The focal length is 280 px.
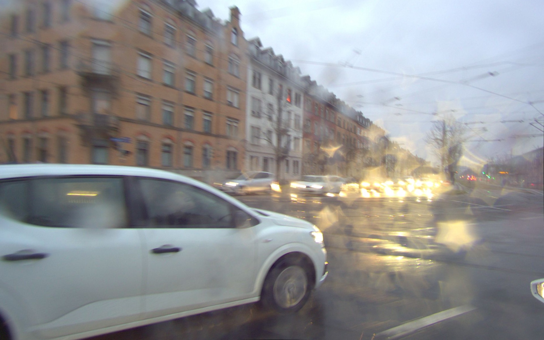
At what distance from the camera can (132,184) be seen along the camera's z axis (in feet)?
7.73

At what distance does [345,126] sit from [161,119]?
2004 inches

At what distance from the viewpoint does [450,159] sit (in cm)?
2702

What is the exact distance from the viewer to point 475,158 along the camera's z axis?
25.9m

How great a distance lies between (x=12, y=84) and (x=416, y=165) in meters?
37.8

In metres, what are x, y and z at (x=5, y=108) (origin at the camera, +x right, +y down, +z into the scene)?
(-23.17, -5.23, 24.05)

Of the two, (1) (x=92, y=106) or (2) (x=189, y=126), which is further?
(2) (x=189, y=126)

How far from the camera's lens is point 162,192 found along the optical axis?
2476 mm

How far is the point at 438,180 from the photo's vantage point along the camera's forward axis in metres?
27.5

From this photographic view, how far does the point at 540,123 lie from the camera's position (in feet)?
89.4

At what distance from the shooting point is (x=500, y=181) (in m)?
56.3

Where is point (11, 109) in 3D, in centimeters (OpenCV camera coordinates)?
(-2299, -525, 2446)

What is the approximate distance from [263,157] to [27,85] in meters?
24.7

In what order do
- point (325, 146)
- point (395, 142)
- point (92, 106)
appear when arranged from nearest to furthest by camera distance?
point (92, 106) → point (395, 142) → point (325, 146)

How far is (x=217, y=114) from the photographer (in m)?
29.9

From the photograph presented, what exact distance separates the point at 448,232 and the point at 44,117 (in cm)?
3620

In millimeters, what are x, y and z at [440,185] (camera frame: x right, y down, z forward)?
(16350, 1223, 27379)

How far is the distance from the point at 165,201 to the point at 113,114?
2109 centimetres

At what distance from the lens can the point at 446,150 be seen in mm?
27144

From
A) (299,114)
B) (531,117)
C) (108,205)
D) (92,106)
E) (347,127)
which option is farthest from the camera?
(347,127)

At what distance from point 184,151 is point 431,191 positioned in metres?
24.5

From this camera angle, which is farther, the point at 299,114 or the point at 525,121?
the point at 299,114

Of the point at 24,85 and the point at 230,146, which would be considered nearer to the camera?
the point at 24,85
